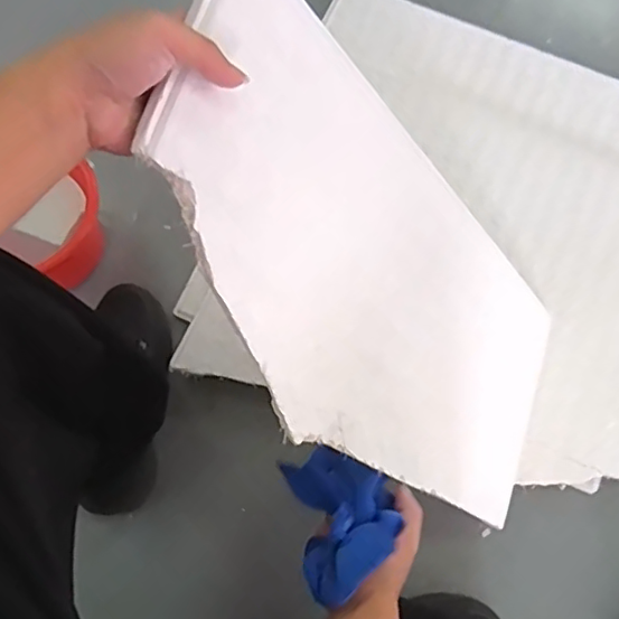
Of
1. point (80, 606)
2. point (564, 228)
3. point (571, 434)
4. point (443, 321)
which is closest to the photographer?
point (443, 321)

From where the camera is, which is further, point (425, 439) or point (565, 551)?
point (565, 551)

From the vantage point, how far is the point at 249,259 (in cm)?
42.2

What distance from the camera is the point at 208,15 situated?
1.311ft

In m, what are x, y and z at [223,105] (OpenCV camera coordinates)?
(-0.054, -0.127, 0.405)

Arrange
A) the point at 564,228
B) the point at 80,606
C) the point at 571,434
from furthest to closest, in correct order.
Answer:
the point at 564,228 > the point at 571,434 > the point at 80,606

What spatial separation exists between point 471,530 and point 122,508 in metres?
0.43

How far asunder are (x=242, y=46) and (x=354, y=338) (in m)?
0.23

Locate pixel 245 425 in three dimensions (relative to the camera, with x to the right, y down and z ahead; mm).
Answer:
(-79, 145, 776)

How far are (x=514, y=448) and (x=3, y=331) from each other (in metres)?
0.55

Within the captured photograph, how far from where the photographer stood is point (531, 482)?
762 mm

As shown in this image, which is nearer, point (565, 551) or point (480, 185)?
point (565, 551)

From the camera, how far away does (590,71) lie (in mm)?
965

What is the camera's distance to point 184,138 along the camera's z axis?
1.263 ft

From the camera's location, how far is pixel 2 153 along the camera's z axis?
340 mm

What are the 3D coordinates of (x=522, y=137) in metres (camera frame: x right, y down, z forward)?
(0.300, -0.241, 0.906)

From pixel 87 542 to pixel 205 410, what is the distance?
0.686 ft

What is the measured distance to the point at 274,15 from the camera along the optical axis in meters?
0.43

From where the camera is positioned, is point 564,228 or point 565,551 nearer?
point 565,551

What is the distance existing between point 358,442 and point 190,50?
320mm

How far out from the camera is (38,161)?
0.35m

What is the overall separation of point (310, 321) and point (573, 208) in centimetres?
55.6

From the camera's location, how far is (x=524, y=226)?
0.86 m
